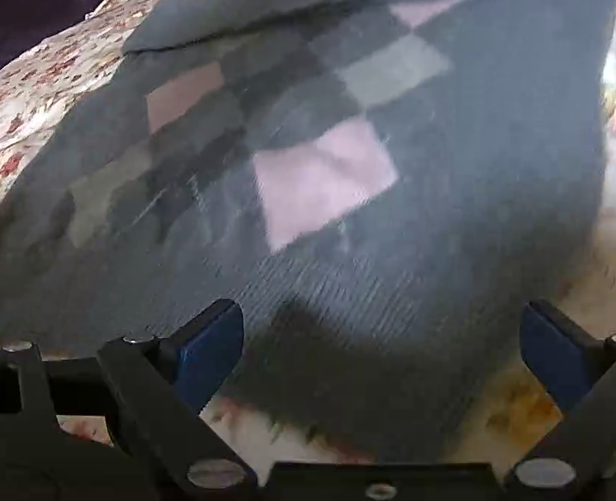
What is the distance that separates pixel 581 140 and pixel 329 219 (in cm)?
10.6

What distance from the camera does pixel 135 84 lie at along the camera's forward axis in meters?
0.397

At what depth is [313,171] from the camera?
0.770ft

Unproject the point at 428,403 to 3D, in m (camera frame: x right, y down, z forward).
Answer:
(0.033, 0.044, 0.152)

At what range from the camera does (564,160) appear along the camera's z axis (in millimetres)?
197

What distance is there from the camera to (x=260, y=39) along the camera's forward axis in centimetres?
38.4

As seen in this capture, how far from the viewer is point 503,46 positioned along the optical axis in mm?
267

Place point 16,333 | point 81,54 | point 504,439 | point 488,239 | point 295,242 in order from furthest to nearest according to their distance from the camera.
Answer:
point 81,54 → point 16,333 → point 295,242 → point 488,239 → point 504,439

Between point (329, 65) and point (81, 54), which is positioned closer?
point (329, 65)

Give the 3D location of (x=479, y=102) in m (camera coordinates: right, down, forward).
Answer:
(0.077, -0.067, 0.238)

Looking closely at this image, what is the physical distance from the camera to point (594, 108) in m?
0.211

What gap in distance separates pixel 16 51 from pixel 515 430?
0.839 meters

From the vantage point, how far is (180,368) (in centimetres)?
10.4

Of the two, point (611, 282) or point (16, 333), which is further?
point (16, 333)

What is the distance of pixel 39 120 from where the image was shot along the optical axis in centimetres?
46.3

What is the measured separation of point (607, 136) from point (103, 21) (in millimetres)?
658

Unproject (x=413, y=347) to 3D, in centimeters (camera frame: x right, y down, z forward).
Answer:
(3.1, 2.9, 16.4)

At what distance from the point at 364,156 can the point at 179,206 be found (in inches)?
3.40

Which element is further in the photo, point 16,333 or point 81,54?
point 81,54

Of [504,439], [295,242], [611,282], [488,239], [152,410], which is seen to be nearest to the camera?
[152,410]

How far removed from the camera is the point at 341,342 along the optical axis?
17.4cm

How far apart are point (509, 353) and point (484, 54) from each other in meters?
0.178
